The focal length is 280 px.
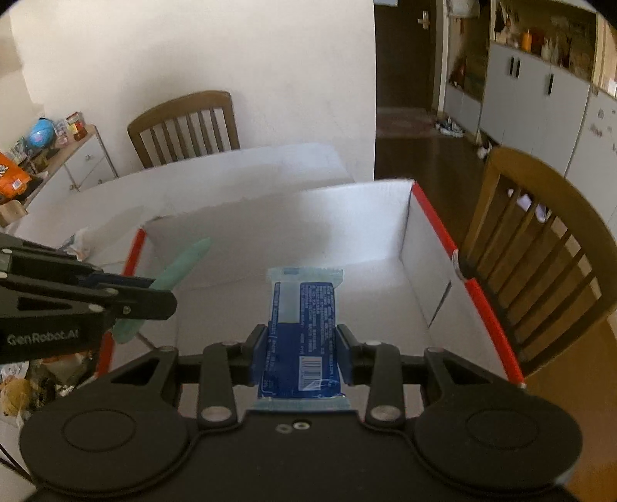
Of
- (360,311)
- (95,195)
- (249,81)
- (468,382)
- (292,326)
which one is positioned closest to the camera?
(468,382)

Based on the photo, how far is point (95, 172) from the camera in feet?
3.175

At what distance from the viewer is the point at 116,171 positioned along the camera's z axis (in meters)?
1.121

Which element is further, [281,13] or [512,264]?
[281,13]

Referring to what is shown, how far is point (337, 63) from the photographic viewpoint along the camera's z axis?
3.051 ft

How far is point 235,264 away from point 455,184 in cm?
180.7

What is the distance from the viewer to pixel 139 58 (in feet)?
2.713

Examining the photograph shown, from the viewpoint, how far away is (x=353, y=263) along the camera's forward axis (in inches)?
12.36

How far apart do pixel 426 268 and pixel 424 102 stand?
9.248ft

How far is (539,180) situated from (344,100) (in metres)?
0.874

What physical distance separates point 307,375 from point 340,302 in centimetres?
18.3

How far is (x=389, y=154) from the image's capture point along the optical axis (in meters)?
1.920

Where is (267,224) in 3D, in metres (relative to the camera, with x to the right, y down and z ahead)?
(-0.031, -0.035, 0.271)

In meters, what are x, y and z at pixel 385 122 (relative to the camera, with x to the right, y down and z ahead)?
(0.751, -1.225, 2.267)

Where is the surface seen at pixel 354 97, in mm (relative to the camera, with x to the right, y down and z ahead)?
(225, -675, 1040)

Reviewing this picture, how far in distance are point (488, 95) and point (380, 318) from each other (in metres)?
1.852

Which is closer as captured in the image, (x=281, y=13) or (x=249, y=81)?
(x=281, y=13)

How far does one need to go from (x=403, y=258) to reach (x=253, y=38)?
3.387 ft

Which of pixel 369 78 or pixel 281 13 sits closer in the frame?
pixel 281 13

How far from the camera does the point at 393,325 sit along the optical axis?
0.874 feet

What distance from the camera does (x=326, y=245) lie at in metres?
0.293

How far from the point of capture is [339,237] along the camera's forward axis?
287mm

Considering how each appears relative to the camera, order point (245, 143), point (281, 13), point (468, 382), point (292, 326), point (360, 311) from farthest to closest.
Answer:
point (245, 143)
point (281, 13)
point (360, 311)
point (292, 326)
point (468, 382)
